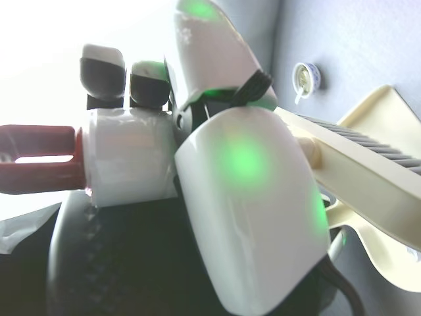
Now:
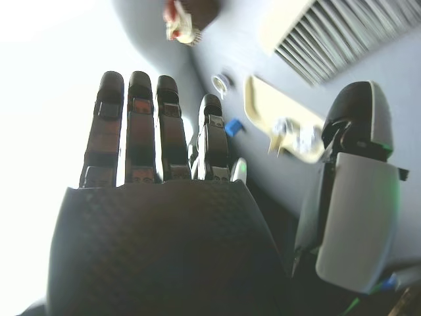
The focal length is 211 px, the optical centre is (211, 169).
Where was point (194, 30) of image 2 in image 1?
out of view
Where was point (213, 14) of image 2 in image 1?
out of view
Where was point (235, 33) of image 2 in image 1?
out of view
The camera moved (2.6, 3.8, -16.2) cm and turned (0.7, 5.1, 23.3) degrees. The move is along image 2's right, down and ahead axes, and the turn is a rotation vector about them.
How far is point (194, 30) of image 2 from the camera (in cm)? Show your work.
Same point in image 1: out of view, so can't triangulate
Depth ~ 29.3 cm
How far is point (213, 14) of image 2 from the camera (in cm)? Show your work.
Same point in image 1: out of view, so can't triangulate
Depth ~ 30.7 cm
